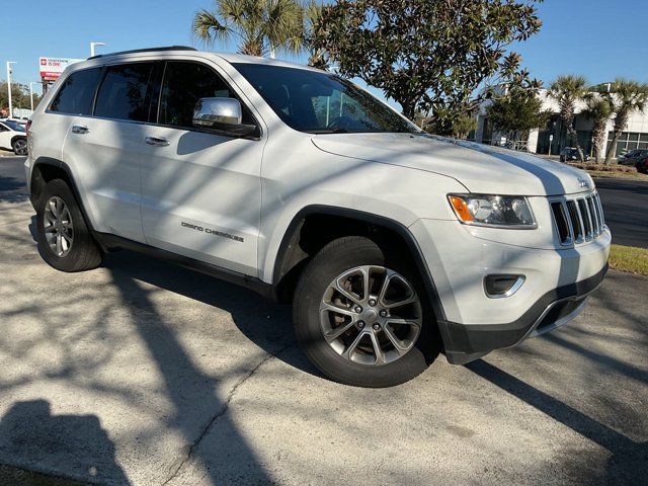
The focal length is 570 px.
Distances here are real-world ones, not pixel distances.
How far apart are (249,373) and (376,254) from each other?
3.61 ft

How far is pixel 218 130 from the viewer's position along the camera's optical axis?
358 cm

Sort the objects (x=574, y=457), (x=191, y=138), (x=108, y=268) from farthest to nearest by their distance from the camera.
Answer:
(x=108, y=268), (x=191, y=138), (x=574, y=457)

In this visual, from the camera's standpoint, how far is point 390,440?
9.20 feet

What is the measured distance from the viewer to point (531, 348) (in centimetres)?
409

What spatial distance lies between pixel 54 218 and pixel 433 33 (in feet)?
13.9

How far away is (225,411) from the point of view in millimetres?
3004

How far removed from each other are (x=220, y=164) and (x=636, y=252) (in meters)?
6.01

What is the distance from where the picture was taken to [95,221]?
15.5 feet

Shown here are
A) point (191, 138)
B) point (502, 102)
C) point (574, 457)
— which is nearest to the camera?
point (574, 457)

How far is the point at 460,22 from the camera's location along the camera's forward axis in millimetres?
6086

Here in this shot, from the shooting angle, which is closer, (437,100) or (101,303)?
(101,303)

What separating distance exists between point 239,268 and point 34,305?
193cm

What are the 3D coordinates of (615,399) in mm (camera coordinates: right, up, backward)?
(1722, -925, -3359)

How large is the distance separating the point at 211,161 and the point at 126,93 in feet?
4.53

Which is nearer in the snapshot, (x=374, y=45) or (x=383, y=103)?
(x=383, y=103)

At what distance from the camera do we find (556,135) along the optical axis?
6881cm

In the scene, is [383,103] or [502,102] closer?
[383,103]

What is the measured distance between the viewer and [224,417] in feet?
9.65

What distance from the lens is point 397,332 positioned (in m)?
3.28

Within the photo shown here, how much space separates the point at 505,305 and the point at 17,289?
4064 mm

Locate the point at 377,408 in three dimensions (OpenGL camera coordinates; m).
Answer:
(0.29, -0.91, -3.11)

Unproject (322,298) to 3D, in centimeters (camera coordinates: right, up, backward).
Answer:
(-1, -32, -327)
